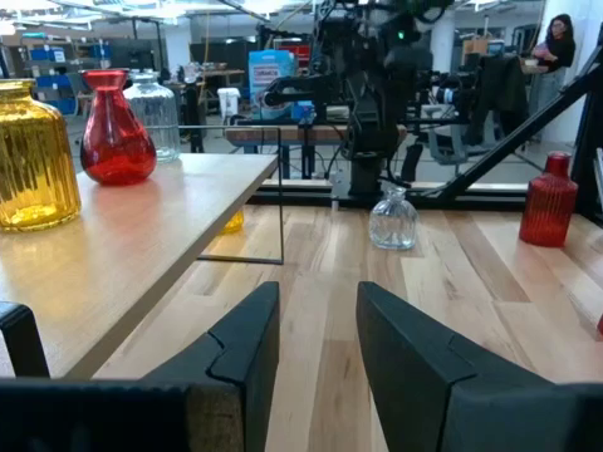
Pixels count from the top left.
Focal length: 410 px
Query: Gripper needs clearance from the ribbed yellow vase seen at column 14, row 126. Right or left?
Result: right
Query: As seen in this image, should the gripper go up or down to move toward the ribbed yellow vase?
Result: up
